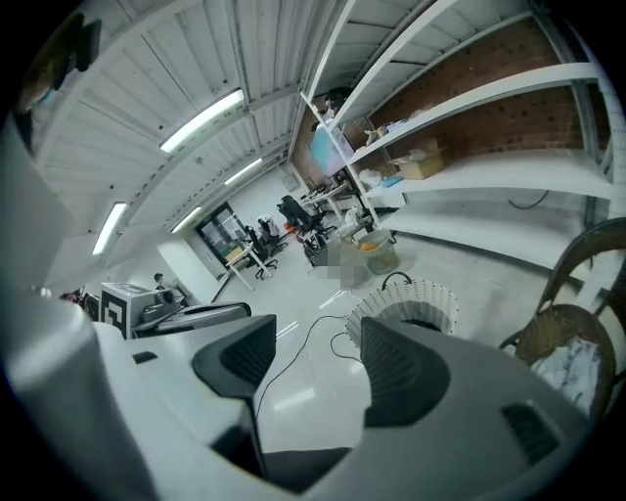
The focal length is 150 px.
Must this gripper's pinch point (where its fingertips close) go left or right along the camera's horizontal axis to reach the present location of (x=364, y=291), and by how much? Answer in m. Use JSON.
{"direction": "right", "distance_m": 0.417}

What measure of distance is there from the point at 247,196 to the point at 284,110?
3.35 metres

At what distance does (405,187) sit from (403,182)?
0.514 ft

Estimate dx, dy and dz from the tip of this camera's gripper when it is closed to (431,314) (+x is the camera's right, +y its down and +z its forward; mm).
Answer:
(547, 277, 457)

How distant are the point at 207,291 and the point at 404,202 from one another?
5457mm

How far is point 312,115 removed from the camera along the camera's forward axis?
239.8cm

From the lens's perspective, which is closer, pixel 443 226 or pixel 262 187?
pixel 443 226

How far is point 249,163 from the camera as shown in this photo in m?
3.51

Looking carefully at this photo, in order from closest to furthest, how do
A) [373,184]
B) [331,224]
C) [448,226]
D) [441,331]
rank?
1. [441,331]
2. [448,226]
3. [373,184]
4. [331,224]

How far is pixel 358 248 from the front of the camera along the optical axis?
140.5 cm

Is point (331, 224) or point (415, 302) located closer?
point (415, 302)

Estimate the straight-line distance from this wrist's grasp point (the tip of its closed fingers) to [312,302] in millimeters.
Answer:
1528

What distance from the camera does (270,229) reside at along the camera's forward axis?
13.741ft

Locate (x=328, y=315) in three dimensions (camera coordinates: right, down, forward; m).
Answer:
(0.088, 0.628, 1.246)

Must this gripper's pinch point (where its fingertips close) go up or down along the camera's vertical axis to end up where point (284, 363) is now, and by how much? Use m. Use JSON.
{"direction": "down", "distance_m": 0.916}

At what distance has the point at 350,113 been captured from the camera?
115.5 cm

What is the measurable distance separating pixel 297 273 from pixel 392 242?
5.334 feet

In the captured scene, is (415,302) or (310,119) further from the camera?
(310,119)

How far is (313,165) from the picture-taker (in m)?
3.95

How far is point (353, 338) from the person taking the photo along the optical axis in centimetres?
56.7

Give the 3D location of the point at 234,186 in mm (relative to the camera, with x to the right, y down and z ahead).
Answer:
(-2988, -2098, 4636)

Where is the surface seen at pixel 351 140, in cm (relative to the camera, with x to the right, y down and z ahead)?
(52.8, -166.8, 203.1)

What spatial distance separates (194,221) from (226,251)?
3630 millimetres

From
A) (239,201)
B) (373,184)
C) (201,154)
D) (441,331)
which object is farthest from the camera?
(239,201)

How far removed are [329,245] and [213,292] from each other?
4359mm

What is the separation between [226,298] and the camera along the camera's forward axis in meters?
3.43

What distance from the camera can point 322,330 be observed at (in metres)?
1.14
